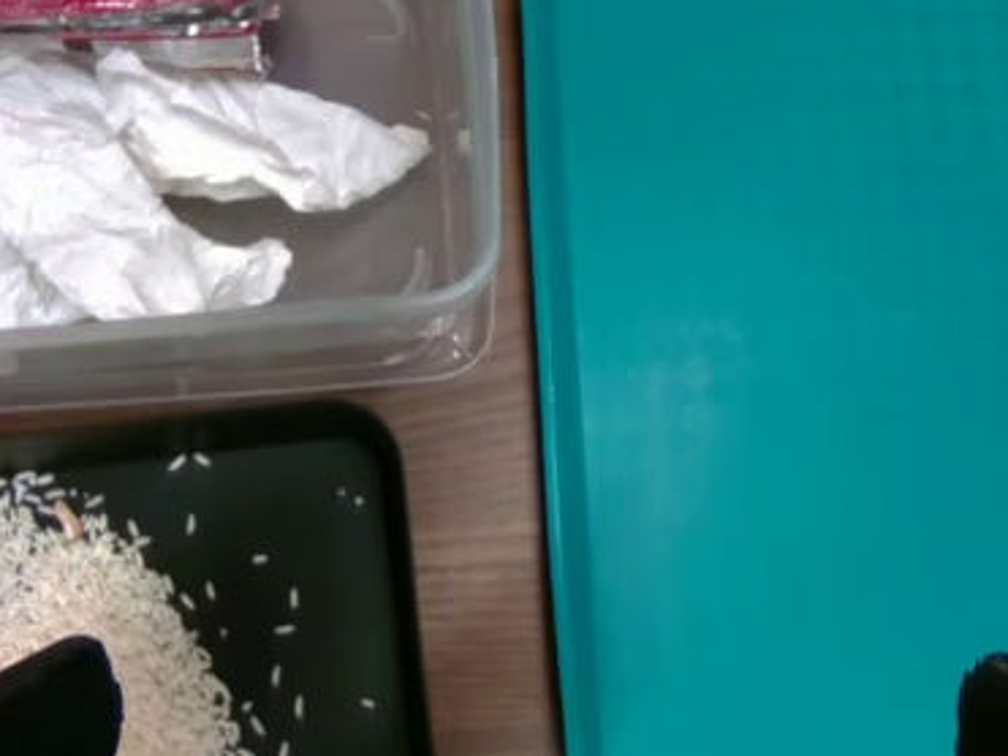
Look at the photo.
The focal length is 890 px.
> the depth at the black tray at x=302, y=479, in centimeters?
32.5 centimeters
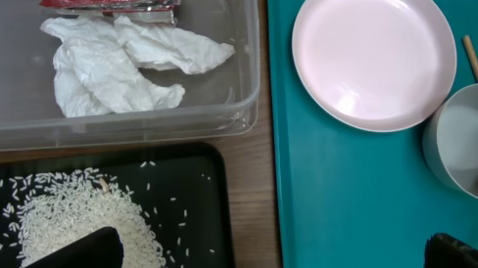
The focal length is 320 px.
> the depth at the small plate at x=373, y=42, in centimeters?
37.0 centimeters
